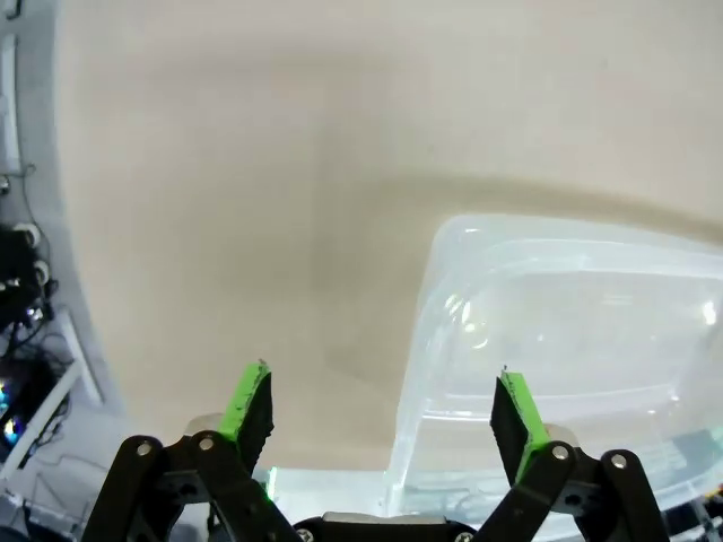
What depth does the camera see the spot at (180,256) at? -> ~9.3 inches
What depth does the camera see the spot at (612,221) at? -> ~8.9 inches
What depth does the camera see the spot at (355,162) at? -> ~8.4 inches
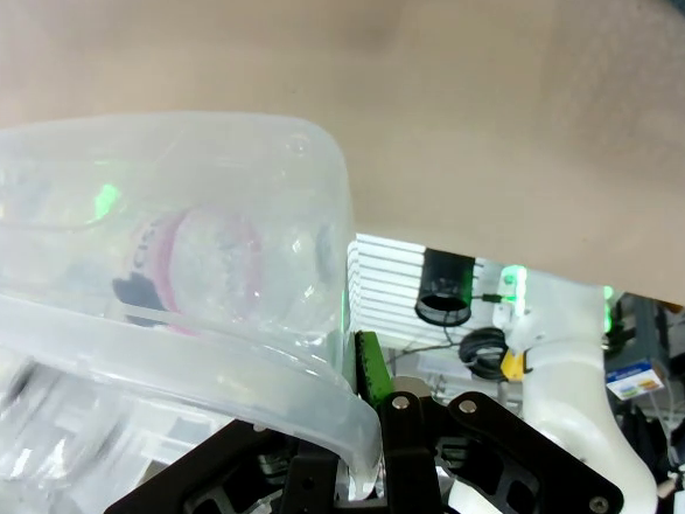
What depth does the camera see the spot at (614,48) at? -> ~8.5 inches
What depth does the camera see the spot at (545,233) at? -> ~14.1 inches
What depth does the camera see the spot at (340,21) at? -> ~10.2 inches
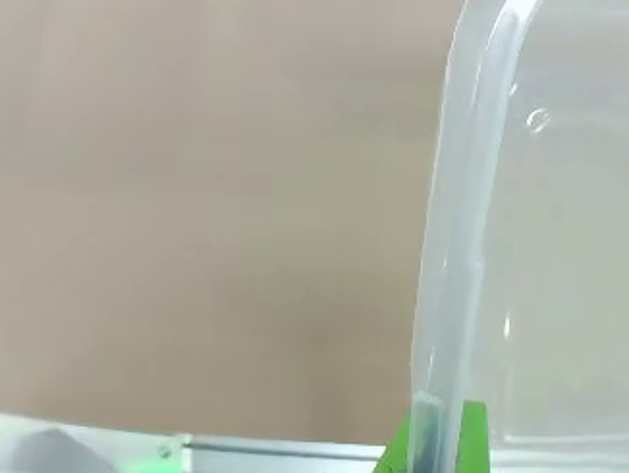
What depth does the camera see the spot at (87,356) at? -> ~16.7 inches
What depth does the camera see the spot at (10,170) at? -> ~16.0 inches
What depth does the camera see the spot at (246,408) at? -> ~16.7 inches
